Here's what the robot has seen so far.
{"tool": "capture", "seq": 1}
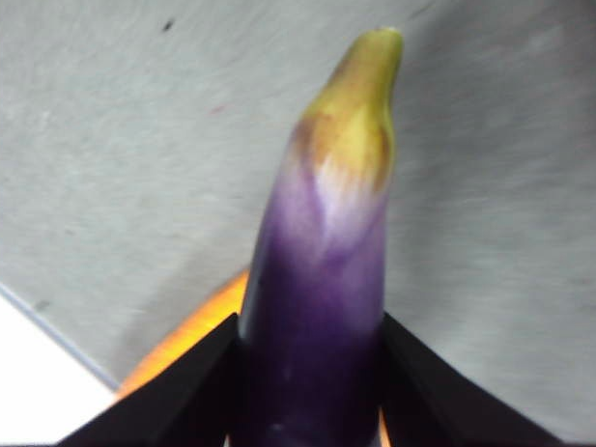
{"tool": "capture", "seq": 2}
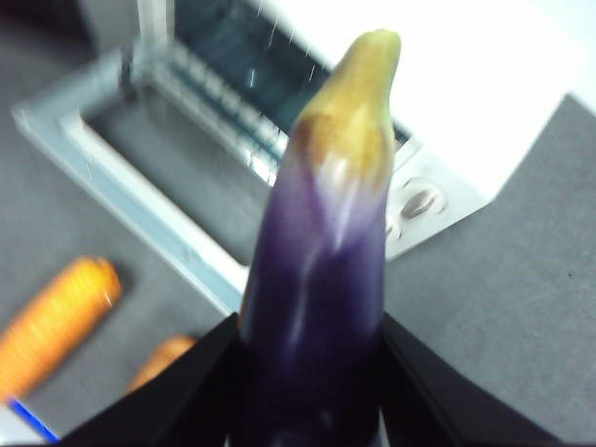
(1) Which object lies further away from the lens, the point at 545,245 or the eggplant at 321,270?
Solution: the point at 545,245
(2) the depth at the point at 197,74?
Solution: 474 mm
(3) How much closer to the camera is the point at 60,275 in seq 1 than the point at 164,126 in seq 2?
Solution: 250 mm
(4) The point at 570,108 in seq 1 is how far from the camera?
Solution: 234 mm
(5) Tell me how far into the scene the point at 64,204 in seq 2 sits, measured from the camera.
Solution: 425 mm
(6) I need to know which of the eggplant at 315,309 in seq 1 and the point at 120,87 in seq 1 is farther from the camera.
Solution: the point at 120,87 in seq 1
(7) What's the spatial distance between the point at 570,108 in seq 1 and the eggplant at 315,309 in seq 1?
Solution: 225 mm
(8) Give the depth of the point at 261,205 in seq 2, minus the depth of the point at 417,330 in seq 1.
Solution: 213 mm
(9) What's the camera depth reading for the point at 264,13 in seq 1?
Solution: 202 mm
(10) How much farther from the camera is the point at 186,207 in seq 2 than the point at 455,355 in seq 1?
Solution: 181 mm
